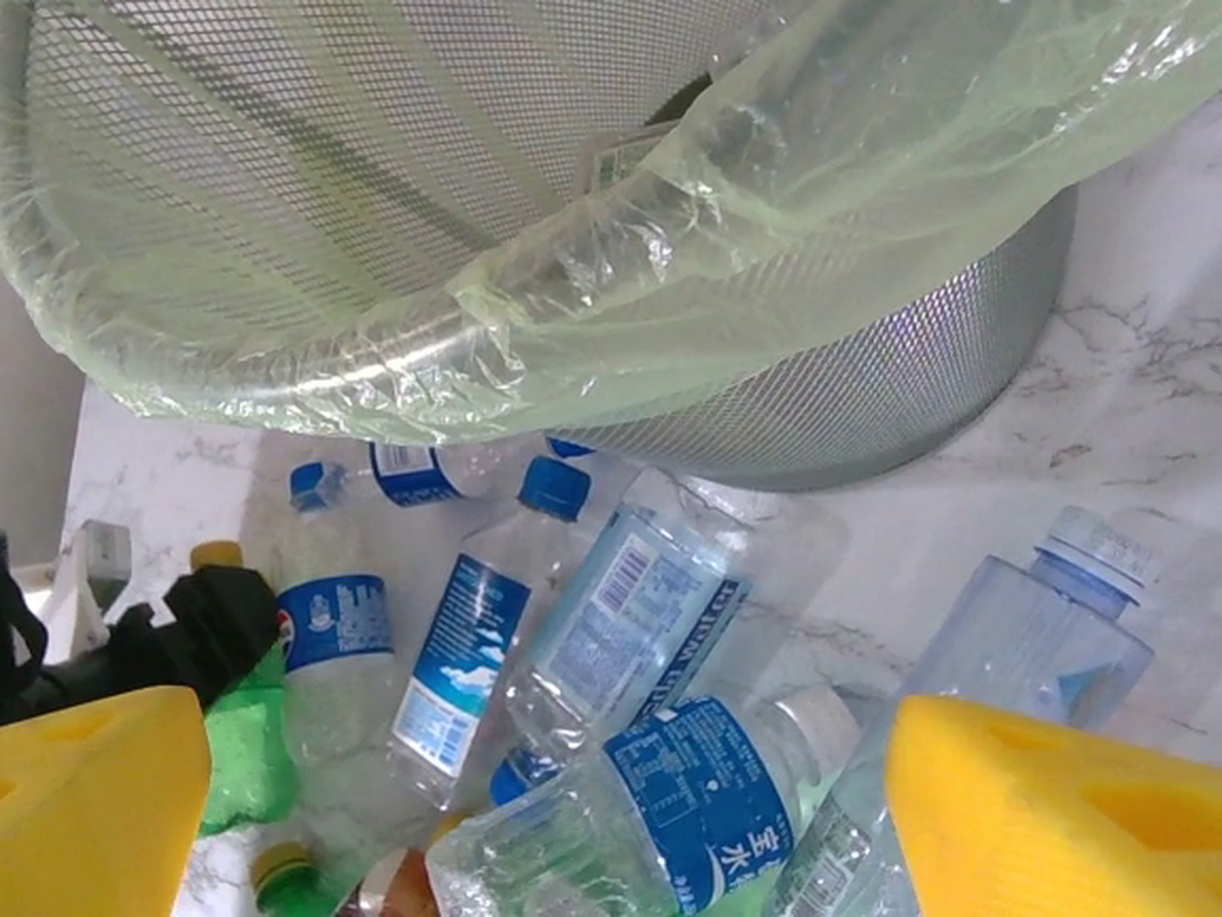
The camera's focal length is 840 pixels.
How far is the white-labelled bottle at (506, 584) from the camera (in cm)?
38.2
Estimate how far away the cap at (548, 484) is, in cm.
40.0
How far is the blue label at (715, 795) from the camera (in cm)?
28.6
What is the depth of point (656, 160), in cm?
9.5
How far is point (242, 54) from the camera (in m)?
0.27
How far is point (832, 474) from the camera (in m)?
0.31
